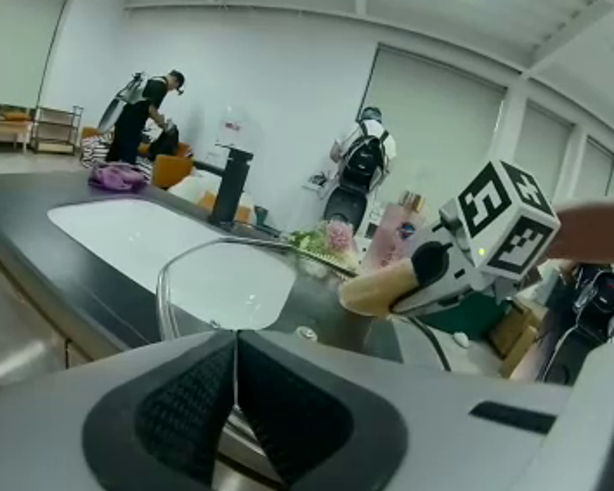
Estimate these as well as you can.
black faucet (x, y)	column 229, row 183
